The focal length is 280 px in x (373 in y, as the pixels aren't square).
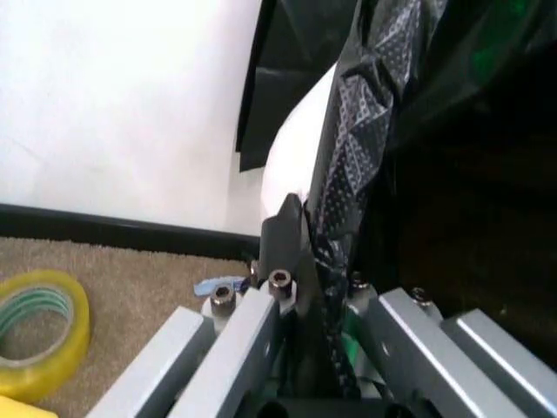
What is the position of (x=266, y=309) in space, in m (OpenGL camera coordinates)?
(-0.003, -0.022, -0.083)

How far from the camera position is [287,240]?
4.59 inches

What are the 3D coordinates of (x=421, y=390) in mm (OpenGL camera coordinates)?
(36, -34, -71)

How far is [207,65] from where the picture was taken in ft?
1.206

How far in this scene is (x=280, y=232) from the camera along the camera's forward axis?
0.397 feet

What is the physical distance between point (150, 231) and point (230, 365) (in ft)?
1.558

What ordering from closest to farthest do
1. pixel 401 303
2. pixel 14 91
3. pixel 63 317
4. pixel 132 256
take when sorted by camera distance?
pixel 401 303
pixel 14 91
pixel 63 317
pixel 132 256

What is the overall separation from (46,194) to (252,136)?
0.319m

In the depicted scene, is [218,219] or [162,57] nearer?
[162,57]

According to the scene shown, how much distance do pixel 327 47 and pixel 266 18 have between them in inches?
3.13

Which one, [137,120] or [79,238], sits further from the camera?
[79,238]

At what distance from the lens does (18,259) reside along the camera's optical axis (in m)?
0.423

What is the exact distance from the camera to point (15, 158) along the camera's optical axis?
0.373 metres

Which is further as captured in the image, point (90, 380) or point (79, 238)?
point (79, 238)

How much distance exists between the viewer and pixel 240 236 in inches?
21.81

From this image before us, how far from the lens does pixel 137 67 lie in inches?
13.73

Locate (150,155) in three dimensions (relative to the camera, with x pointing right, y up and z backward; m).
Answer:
(-0.190, 0.061, -0.418)

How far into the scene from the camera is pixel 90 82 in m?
0.344

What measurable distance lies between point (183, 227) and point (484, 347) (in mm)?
494

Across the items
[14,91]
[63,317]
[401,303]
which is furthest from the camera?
[63,317]

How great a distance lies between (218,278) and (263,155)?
22.2 cm

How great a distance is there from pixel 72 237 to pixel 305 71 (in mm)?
423

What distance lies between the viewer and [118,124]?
1.254 ft
